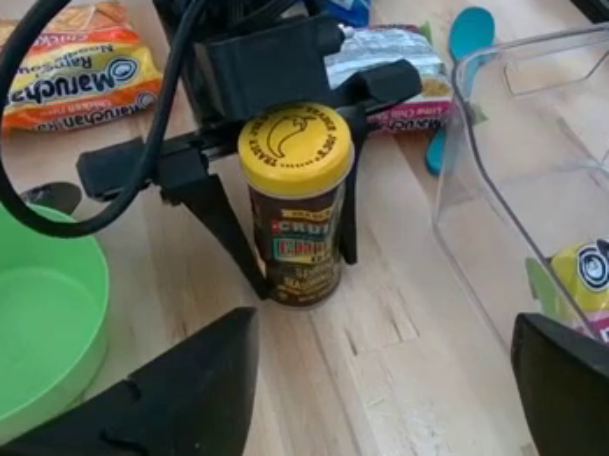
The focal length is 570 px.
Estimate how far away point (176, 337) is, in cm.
30.8
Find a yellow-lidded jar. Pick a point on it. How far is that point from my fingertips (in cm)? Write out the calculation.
Where the fingertips would meet: at (392, 335), depth: about 10.9 cm
Yellow-lidded jar: at (293, 141), depth: about 24.3 cm
Ahead = object depth - fingertip depth = 24.3 - 10.9 = 13.4 cm
Right of the fingertips: about -2.9 cm
Down from the fingertips: about -6.0 cm
Distance = sqrt(ahead^2 + right^2 + down^2) = sqrt(13.4^2 + (-2.9)^2 + (-6.0)^2) = 15.0 cm
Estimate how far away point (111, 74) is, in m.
0.391
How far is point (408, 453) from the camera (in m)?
0.279
